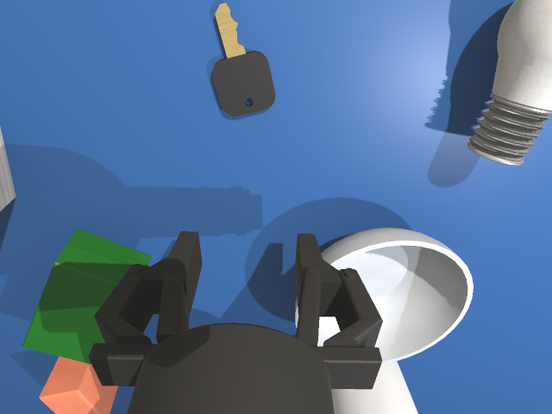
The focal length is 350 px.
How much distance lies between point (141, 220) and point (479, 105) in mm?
189

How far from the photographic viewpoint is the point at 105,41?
150 mm

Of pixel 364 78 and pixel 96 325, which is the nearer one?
pixel 364 78

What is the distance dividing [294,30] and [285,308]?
0.174 m

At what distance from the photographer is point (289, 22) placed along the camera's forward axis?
0.498 ft

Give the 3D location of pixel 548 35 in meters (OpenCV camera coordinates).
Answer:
(0.099, -0.062, 0.128)

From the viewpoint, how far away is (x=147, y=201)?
0.193 metres

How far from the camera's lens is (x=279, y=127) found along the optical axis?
17.6 centimetres

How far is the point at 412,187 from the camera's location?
0.201m

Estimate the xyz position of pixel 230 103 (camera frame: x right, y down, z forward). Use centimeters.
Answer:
(-2.1, -4.8, 16.4)

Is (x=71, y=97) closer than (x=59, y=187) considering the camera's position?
Yes

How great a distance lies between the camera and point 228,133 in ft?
0.577

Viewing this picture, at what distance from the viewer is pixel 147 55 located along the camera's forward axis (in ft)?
0.506

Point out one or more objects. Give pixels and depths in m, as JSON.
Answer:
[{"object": "bowl", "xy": [404, 287], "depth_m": 0.235}, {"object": "key", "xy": [241, 72], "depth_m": 0.157}, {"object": "bulb", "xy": [518, 84], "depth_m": 0.143}, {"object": "block", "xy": [78, 295], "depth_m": 0.186}]

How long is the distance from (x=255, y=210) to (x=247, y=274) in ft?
0.162

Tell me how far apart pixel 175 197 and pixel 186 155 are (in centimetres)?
2.6

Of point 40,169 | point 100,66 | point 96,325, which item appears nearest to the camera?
point 100,66

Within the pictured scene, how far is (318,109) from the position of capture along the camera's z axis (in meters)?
0.173
